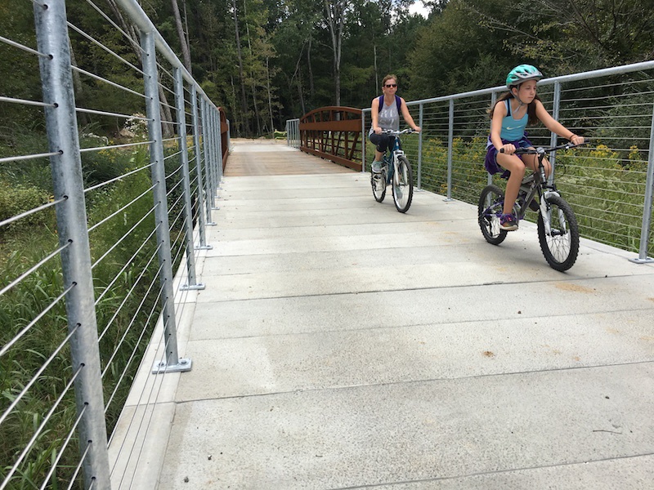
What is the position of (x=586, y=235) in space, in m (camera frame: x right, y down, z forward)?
(2.55, -0.09, 5.52)

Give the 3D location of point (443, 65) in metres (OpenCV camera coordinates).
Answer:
(6.11, -9.41, 29.47)

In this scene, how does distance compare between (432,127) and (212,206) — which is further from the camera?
(432,127)

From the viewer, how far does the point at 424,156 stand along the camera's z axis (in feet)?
30.6

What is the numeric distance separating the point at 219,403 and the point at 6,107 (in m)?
15.6

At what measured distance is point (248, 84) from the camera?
154 feet

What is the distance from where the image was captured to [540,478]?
1767 mm

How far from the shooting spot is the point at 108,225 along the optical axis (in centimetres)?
523

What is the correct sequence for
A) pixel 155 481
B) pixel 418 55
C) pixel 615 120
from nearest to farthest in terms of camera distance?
pixel 155 481 < pixel 615 120 < pixel 418 55

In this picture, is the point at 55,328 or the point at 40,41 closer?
the point at 40,41

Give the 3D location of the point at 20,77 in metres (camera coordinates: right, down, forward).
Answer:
(-9.65, -5.28, 17.66)

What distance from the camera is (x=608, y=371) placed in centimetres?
247

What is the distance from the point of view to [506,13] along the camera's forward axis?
24062 mm

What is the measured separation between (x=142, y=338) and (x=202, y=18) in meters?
50.0

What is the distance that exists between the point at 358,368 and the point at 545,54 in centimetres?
1790

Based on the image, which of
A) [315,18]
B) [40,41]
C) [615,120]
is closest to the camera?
[40,41]

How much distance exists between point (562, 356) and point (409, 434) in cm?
102

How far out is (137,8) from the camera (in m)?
2.00

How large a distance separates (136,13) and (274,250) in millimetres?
2965

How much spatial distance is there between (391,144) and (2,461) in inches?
205

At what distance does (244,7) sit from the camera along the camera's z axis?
1838 inches

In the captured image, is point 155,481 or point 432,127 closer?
point 155,481

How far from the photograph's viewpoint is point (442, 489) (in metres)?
1.73
